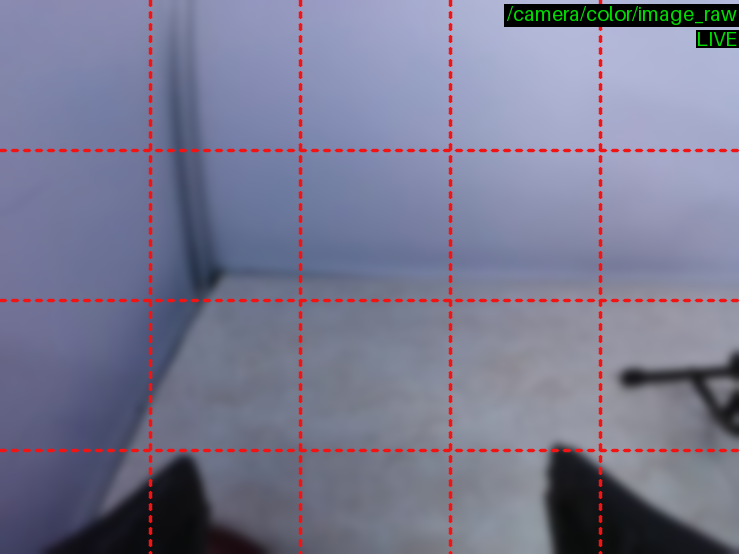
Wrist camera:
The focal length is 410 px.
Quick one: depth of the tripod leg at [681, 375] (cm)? ~27.1 cm
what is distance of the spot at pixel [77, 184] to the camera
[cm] ~24.9 cm
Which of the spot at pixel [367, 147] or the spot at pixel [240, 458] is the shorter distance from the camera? the spot at pixel [240, 458]
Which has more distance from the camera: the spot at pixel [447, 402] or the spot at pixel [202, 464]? the spot at pixel [447, 402]
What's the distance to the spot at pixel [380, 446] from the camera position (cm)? ~26.8 cm
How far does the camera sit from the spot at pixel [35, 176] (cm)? ~19.9 cm
